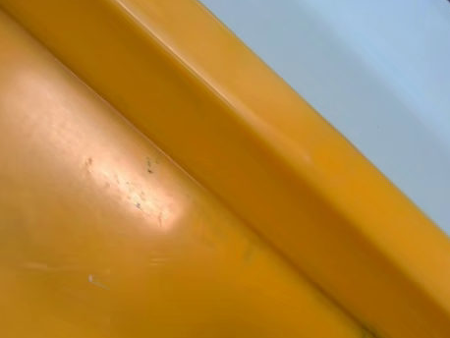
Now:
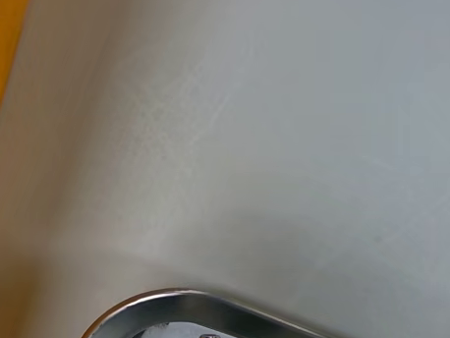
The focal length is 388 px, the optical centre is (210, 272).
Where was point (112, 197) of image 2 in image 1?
out of view
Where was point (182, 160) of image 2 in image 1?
out of view
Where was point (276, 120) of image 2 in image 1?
out of view
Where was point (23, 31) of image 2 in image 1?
out of view
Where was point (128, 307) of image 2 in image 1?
out of view
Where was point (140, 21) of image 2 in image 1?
out of view
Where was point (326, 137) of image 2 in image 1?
out of view
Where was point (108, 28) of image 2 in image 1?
out of view
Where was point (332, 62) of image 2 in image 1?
out of view
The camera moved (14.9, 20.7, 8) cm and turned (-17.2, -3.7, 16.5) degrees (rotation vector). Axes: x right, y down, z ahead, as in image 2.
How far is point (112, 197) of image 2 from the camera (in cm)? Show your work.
Match in image 1: out of view, so can't triangulate
Estimated depth ≈ 14.7 cm
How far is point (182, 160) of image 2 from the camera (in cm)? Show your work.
Match in image 1: out of view, so can't triangulate
Estimated depth ≈ 14.6 cm
